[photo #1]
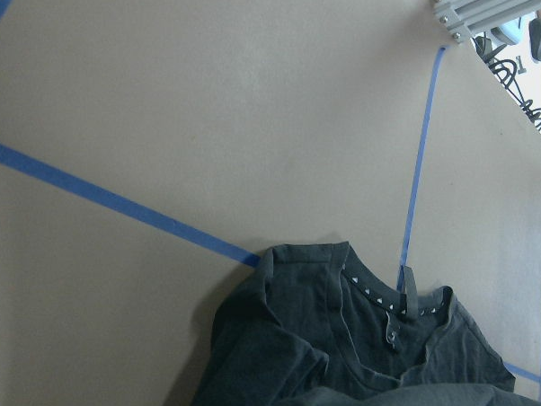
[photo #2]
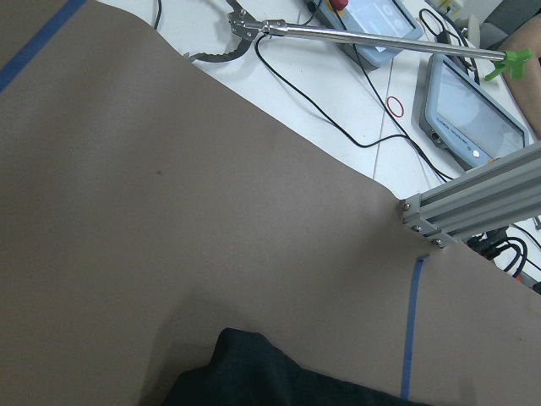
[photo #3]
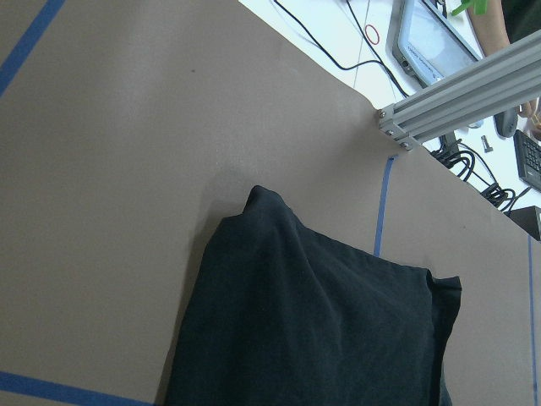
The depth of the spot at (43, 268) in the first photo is nine inches.
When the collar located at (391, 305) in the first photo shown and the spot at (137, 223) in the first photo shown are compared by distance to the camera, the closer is the spot at (137, 223) in the first photo shown.
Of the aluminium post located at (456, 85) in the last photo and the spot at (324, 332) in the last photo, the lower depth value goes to the spot at (324, 332) in the last photo.
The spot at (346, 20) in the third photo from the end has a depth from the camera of seventeen inches.
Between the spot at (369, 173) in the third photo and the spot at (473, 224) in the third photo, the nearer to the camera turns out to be the spot at (369, 173) in the third photo.
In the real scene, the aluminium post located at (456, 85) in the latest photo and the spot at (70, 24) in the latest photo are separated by fifteen inches, point to point.
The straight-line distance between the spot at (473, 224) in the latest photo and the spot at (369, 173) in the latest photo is ten inches.
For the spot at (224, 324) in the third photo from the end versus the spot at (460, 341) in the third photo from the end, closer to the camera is the spot at (224, 324) in the third photo from the end.
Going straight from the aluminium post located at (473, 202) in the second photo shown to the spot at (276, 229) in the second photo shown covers eight inches.
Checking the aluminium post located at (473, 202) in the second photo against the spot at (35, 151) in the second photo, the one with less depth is the spot at (35, 151) in the second photo.
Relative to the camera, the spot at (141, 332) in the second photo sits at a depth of ten inches.
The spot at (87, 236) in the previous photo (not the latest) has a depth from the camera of ten inches.
